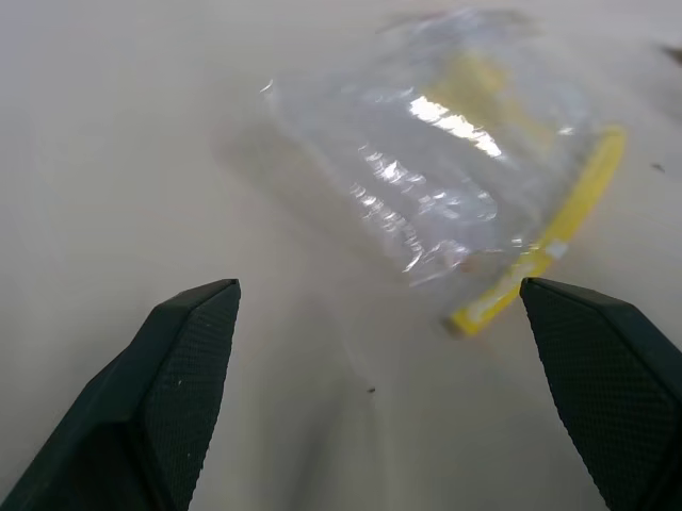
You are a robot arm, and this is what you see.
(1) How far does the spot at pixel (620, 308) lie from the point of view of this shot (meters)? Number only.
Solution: 0.074
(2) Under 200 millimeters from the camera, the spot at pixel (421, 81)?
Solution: no
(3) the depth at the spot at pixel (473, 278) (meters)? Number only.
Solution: 0.172
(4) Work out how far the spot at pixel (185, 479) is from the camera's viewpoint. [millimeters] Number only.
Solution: 68
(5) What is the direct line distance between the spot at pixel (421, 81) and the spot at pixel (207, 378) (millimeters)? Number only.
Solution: 235
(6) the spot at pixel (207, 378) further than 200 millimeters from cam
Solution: no
